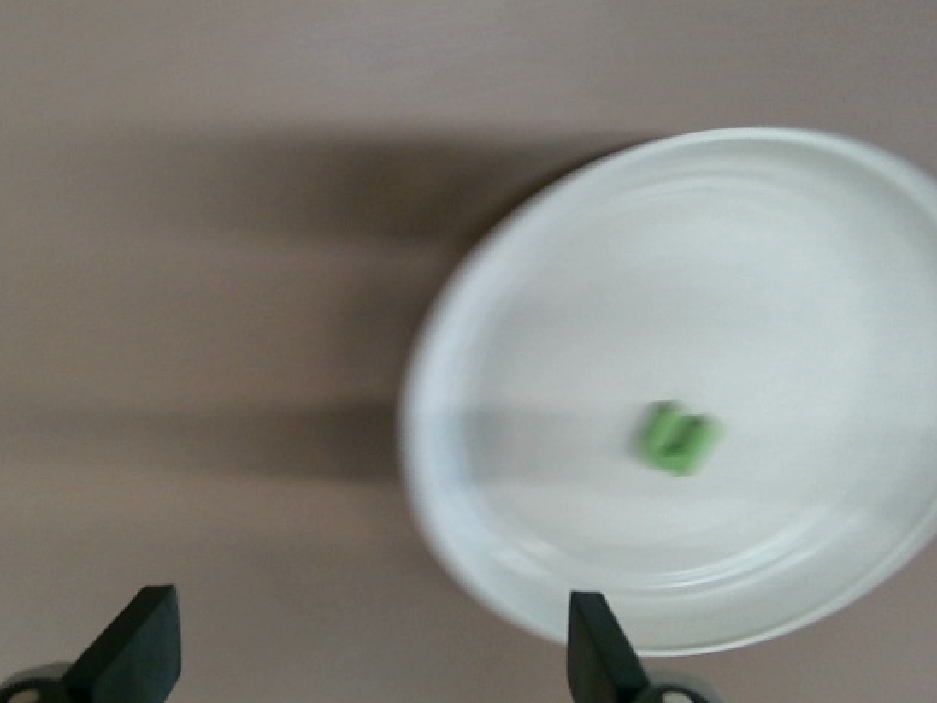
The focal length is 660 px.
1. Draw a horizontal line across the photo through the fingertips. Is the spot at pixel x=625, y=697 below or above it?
Below
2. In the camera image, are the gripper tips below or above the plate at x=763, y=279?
Below
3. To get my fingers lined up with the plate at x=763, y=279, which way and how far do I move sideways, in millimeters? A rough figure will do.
126 mm to the right
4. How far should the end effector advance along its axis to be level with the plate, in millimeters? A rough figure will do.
67 mm
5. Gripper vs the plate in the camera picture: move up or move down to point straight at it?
Up
